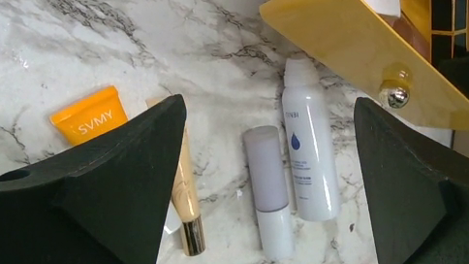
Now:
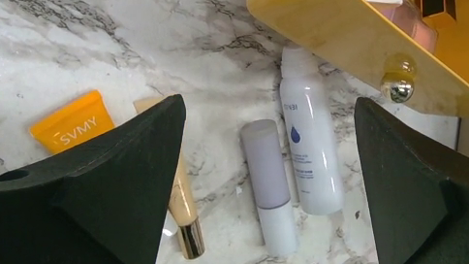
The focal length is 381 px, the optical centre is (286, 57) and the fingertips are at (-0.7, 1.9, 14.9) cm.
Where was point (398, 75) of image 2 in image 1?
[395, 82]
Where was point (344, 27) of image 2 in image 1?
[348, 33]
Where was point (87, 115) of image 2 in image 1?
[104, 109]
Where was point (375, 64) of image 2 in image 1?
[374, 72]
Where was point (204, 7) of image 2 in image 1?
[215, 16]
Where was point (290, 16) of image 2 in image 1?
[298, 22]
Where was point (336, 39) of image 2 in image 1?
[339, 47]
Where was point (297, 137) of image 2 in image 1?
[297, 144]
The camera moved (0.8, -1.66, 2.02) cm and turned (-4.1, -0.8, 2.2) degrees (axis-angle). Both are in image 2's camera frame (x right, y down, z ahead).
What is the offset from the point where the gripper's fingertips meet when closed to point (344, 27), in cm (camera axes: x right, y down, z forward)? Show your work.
In image 1: (348, 33)
Lens distortion: small
With the camera's turn undone = (348, 33) rotated by (4.1, 0.8, -2.2) degrees = (352, 3)
Disparity in y = 3 − 27 = -24 px
Pixels from centre = 3 − 57 = -54 px
Depth = (focal length × move down − pixels from centre × move ahead) ÷ disparity = (381 × (-1.66) − (-54) × 2.02) ÷ (-24) = (-632.46 − (-109.08)) ÷ (-24) = -523.38 ÷ (-24) = 21.8 cm
Right of the camera = (x − centre x) × depth ÷ focal length = (344 − 286) × 21.8 ÷ 381 = 3.3 cm
Down from the camera = (y − centre y) × depth ÷ focal length = (27 − 57) × 21.8 ÷ 381 = -1.7 cm
From the fingertips = (right, down, depth) − fingertips = (3.3, -1.7, 21.8) − (-0.7, 1.9, 14.9) = (4.0, -3.6, 6.9) cm
Would the fingertips close on that exact spot? no
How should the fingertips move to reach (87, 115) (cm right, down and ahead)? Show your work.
In image 1: (104, 109)
Lens distortion: small
With the camera's turn undone = (104, 109) rotated by (4.1, 0.8, -2.2) degrees = (113, 88)
Disparity in y = 88 − 115 = -27 px
Pixels from centre = 88 − 57 = 31 px
Depth = (focal length × move down − pixels from centre × move ahead) ÷ disparity = (381 × (-1.66) − 31 × 2.02) ÷ (-27) = (-632.46 − 62.62) ÷ (-27) = -695.08 ÷ (-27) = 25.7 cm
Right of the camera = (x − centre x) × depth ÷ focal length = (87 − 286) × 25.7 ÷ 381 = -13.4 cm
Down from the camera = (y − centre y) × depth ÷ focal length = (115 − 57) × 25.7 ÷ 381 = 3.9 cm
From the fingertips = (right, down, depth) − fingertips = (-13.4, 3.9, 25.7) − (-0.7, 1.9, 14.9) = (-12.7, 2.0, 10.8) cm
Would the fingertips close on that exact spot? no
